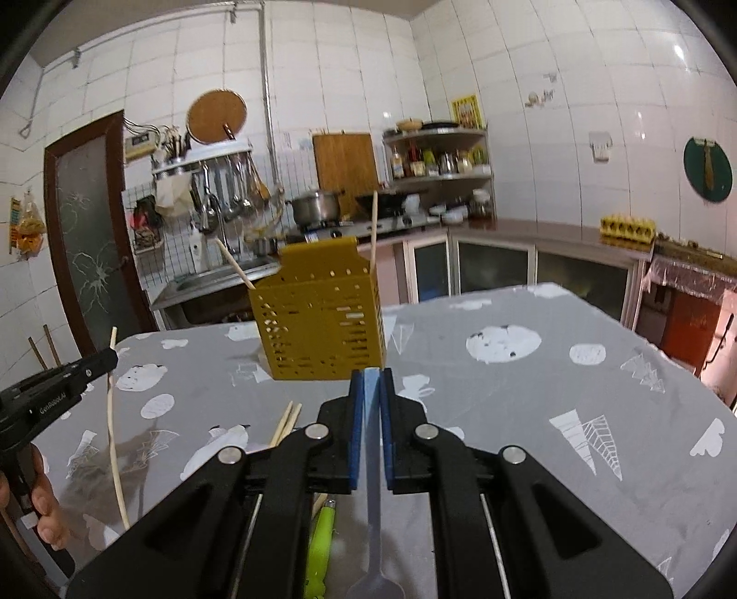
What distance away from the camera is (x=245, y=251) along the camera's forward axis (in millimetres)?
1504

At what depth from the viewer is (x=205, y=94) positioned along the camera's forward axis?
1.13 m

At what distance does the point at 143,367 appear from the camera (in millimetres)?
407

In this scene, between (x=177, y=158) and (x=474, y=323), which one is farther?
(x=177, y=158)

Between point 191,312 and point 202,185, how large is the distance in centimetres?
74.8

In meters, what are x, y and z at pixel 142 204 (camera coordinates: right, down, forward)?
(-1.238, -0.533, 1.104)

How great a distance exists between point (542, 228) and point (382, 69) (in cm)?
170.3

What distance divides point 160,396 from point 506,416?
0.46m

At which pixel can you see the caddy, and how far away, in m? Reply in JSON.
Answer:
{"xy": [318, 323], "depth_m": 0.331}

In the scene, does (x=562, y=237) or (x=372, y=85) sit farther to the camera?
(x=372, y=85)

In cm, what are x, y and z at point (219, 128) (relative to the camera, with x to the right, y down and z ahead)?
(-87.9, -101.9, 125.9)

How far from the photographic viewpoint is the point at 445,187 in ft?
6.68

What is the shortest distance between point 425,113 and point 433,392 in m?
2.41

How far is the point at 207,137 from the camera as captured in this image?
1.24 m

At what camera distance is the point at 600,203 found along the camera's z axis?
1155 millimetres

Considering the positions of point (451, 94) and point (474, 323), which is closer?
point (474, 323)

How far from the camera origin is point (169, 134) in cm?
108.2

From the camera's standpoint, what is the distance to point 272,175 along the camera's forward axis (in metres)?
1.52

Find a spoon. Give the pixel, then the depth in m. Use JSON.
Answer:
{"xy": [376, 530], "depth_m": 0.095}
